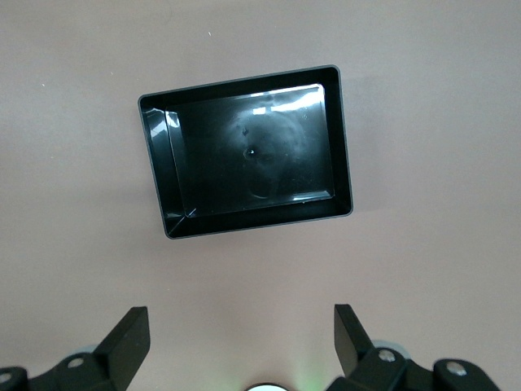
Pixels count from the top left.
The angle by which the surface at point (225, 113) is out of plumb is 89 degrees.
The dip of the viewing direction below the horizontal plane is 78 degrees.
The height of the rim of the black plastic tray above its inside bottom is 8.7 cm.
